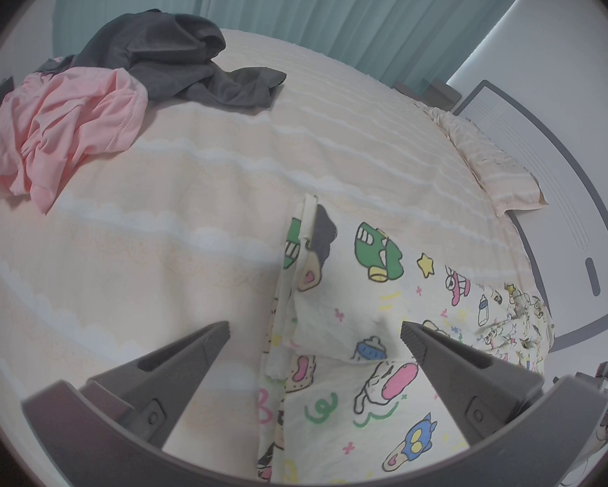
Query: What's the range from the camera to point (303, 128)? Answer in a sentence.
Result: That's 7.8 inches.
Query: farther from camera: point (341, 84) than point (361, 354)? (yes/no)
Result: Yes.
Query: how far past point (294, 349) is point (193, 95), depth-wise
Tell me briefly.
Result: About 2.4 inches further away.
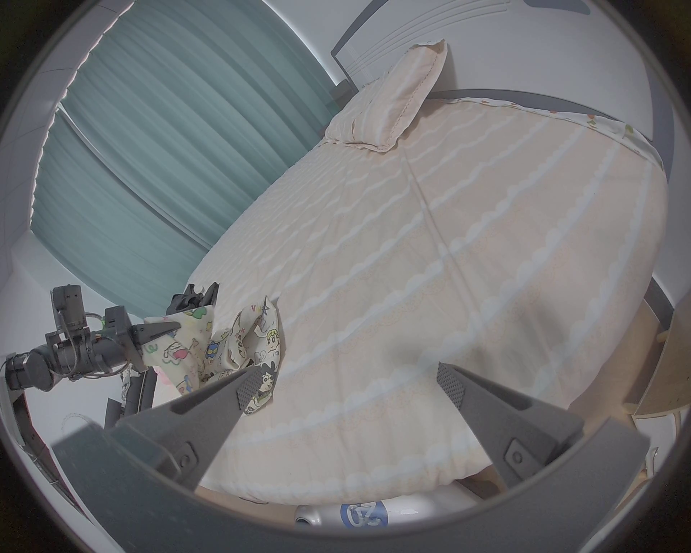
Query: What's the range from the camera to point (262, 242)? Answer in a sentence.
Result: That's 22.0 inches.
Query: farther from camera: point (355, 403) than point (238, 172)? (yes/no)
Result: No.
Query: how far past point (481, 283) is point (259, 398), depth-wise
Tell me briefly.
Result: About 2.5 inches further away.
